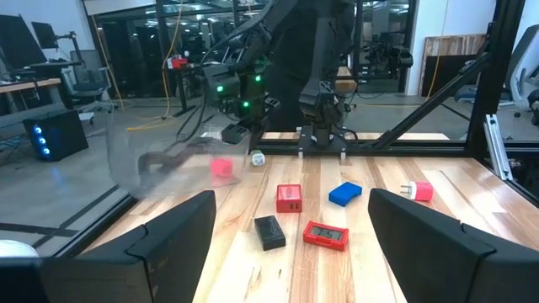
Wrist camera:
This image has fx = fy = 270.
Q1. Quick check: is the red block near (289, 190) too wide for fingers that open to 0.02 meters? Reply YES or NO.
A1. YES.

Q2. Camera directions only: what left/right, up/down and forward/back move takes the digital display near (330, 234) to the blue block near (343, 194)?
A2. Right 0.046 meters / up 0.046 meters / forward 0.103 meters.

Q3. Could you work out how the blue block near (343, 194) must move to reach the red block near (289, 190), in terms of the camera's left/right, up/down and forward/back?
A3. Left 0.102 meters / up 0.007 meters / back 0.003 meters.

